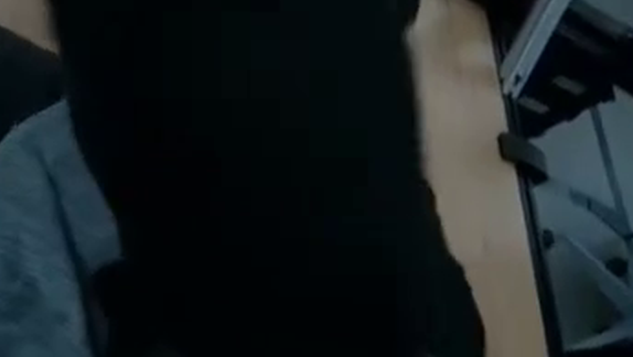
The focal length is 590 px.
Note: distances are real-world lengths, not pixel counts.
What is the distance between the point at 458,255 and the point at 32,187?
33.5 centimetres

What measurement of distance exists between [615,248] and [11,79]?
7.975 feet

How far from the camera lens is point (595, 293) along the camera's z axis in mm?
2117

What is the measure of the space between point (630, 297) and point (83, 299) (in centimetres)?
227.3

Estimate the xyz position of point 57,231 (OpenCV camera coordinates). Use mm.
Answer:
(-89, 18, 194)

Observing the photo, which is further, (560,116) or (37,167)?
(560,116)

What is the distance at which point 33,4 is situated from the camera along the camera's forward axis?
32.5 cm

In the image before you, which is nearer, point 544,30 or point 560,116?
point 544,30

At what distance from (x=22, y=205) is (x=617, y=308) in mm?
2236

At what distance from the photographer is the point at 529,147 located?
1.869ft

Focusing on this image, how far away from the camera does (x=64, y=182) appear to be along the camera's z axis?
20.4 centimetres

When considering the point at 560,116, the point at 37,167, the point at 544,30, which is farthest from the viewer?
the point at 560,116

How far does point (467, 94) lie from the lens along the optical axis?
56.3cm

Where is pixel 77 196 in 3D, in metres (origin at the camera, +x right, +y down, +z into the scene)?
(-0.086, 0.006, 0.203)

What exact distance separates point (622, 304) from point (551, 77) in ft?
5.419

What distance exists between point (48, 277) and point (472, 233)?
358mm

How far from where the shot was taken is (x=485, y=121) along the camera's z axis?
561 millimetres

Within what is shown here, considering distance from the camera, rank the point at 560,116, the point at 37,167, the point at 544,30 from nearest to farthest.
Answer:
the point at 37,167 → the point at 544,30 → the point at 560,116

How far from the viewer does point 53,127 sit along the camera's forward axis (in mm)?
211

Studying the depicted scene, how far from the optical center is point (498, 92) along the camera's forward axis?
0.598 m

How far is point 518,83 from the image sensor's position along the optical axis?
607 millimetres

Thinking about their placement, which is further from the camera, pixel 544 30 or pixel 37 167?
pixel 544 30

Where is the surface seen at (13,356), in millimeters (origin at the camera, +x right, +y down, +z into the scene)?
(-96, 57, 175)
